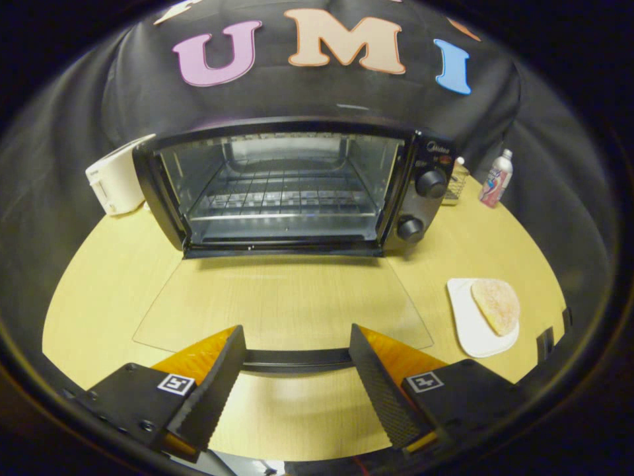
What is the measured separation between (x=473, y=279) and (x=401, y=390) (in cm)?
29.5

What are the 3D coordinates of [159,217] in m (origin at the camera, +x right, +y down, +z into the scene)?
(-0.199, -0.033, 0.222)

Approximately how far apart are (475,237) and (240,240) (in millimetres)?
434

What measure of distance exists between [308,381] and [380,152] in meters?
0.304

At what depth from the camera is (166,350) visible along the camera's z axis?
0.588 feet

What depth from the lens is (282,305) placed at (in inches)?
9.76

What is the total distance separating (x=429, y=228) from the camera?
1.207ft

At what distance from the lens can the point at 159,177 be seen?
7.11 inches

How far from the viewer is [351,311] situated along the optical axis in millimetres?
245

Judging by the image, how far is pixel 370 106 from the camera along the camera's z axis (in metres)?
0.550

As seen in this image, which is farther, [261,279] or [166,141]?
[261,279]

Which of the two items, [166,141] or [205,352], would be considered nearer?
[205,352]

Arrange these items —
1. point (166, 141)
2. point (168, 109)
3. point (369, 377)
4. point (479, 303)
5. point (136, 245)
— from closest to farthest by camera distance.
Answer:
1. point (369, 377)
2. point (166, 141)
3. point (479, 303)
4. point (136, 245)
5. point (168, 109)

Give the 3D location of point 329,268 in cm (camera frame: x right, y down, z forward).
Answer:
(1.7, 4.8, 29.3)

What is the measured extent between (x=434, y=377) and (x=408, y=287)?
8.84 inches

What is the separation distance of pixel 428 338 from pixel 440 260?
151mm

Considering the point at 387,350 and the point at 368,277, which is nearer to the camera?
the point at 387,350

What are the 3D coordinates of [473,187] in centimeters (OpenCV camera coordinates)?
(49.2, -18.6, 53.1)

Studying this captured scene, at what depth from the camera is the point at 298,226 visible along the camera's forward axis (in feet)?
0.917

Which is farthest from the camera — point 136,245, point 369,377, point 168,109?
point 168,109

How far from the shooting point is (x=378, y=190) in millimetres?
249

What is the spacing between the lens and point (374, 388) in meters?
0.080

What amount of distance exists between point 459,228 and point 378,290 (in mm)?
260
